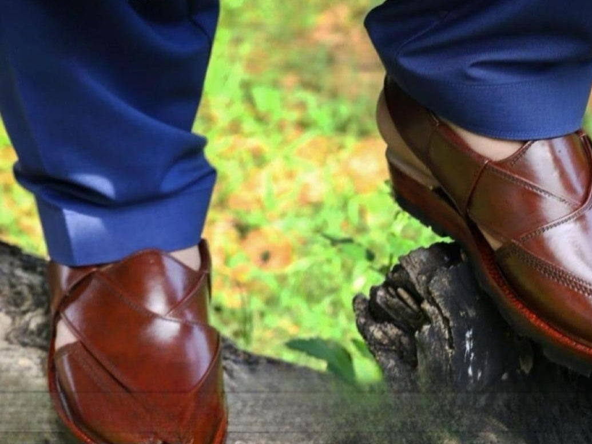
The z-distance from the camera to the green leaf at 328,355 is 100.8cm.
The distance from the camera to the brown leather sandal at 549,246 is 85.1cm.
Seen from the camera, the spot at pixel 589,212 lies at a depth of 85.9cm.
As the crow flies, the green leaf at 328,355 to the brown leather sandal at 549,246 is 22.0cm.
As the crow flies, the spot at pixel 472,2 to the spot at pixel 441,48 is 3.4cm.
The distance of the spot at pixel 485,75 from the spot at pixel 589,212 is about 10.0cm.
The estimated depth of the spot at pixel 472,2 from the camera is 83.4cm.
